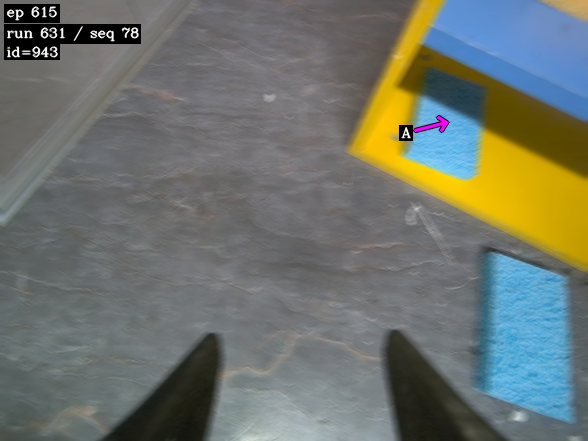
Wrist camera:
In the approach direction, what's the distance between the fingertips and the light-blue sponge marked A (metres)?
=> ~0.222 m
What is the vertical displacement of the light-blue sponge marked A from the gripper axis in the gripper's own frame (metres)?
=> up 0.045 m
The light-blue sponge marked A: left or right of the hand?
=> right
